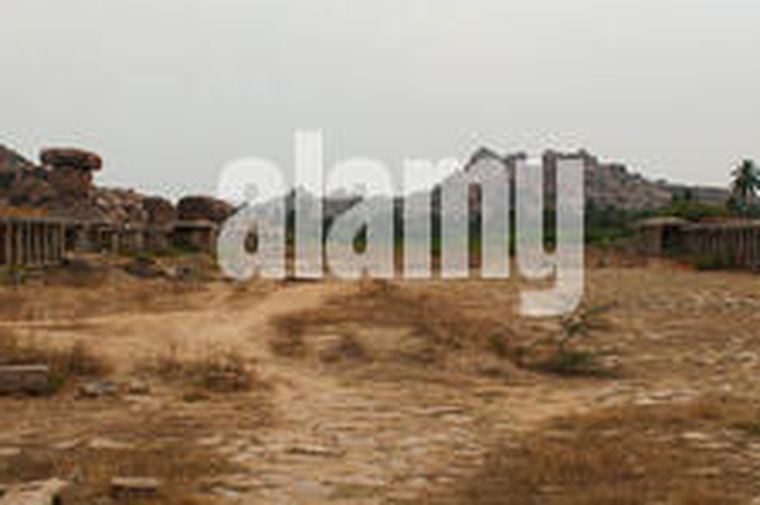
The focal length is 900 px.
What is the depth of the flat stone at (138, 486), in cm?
571.1
